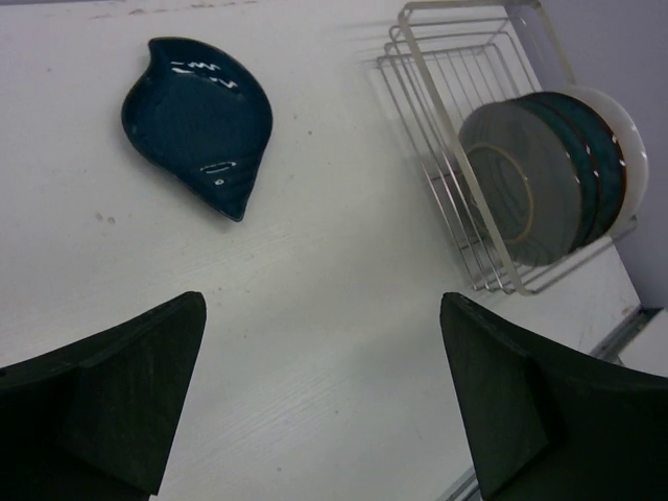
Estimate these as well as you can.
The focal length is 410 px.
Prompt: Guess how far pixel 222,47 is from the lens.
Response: 0.502 m

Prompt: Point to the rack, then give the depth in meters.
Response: 449,125, 0.513 m

